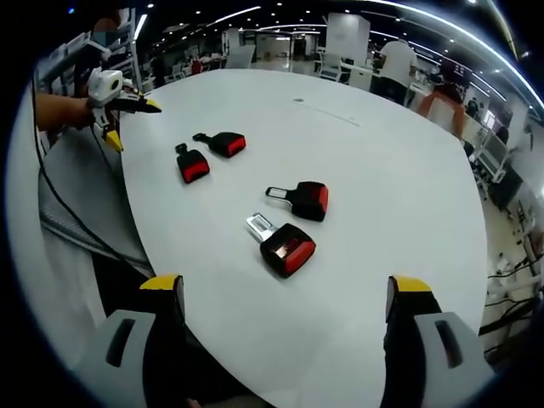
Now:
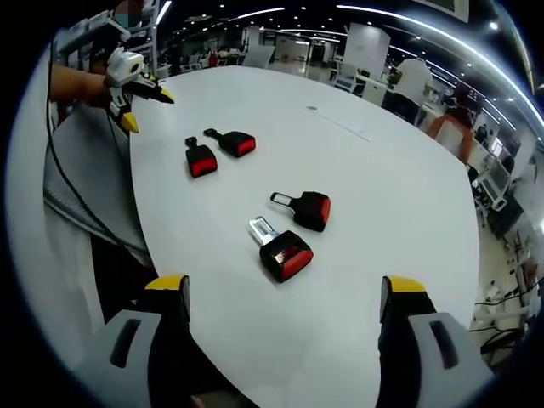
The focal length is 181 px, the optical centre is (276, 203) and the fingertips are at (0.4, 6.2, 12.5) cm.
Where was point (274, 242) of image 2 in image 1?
[274, 237]
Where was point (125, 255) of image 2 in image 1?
[128, 269]
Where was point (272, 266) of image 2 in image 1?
[274, 262]
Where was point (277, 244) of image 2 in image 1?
[277, 238]
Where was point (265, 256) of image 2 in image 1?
[266, 252]
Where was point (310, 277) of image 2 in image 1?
[314, 269]
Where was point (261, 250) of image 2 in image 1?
[261, 246]
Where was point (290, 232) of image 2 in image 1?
[289, 225]
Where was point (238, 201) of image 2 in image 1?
[233, 200]
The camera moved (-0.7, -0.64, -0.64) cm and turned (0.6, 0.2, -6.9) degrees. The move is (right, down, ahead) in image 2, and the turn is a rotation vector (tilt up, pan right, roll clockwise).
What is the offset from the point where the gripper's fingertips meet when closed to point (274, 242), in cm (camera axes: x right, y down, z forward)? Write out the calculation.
In image 1: (274, 237)
Lens distortion: small
Without the rotation = (274, 237) rotated by (-0.6, -0.2, 6.9) degrees = (269, 238)
Parallax in x = 269 - 274 = -5 px, too small to triangulate
Depth ≈ 21.1 cm
Right of the camera = (x - centre x) × depth / focal length = (274 - 276) × 21.1 / 181 = -0.2 cm
Down from the camera = (y - centre y) × depth / focal length = (242 - 203) × 21.1 / 181 = 4.5 cm
Offset = (right, down, depth) - fingertips = (-0.2, 4.5, 21.1) - (0.4, 6.2, 12.5) = (-0.6, -1.7, 8.6) cm
Would the fingertips close on that exact spot? no
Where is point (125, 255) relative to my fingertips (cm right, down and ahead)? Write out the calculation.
In image 1: (128, 269)
Lens distortion: too large to triangulate
Depth ≈ 17.7 cm
Right of the camera ≈ -21.1 cm
Down from the camera ≈ 7.2 cm
Offset = (right, down, depth) - fingertips = (-21.1, 7.2, 17.7) - (0.4, 6.2, 12.5) = (-21.5, 1.0, 5.2) cm
Would the fingertips close on that exact spot? no
